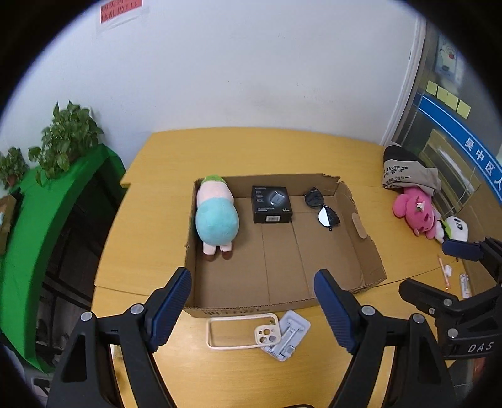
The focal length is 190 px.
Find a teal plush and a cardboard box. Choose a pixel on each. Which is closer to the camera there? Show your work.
Teal plush: pixel (216, 218), depth ≈ 38.4 cm
Cardboard box: pixel (270, 203), depth ≈ 50.1 cm
Compare the depths: 38.4 < 50.1
Closer to the camera: teal plush
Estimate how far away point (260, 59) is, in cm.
58.5
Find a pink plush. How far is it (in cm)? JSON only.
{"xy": [413, 204], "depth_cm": 51.5}
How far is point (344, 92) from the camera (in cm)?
68.9
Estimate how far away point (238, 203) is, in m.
0.55
